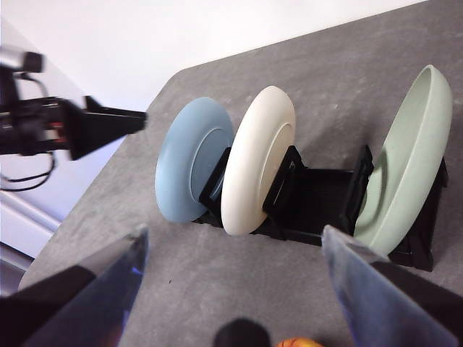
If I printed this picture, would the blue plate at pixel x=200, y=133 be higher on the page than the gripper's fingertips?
yes

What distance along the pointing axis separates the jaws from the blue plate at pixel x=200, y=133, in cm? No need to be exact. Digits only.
33

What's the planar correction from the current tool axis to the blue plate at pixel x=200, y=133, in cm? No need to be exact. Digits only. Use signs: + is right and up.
[-5, -4]

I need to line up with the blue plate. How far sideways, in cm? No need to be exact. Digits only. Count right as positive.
-5

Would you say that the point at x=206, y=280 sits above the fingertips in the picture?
no

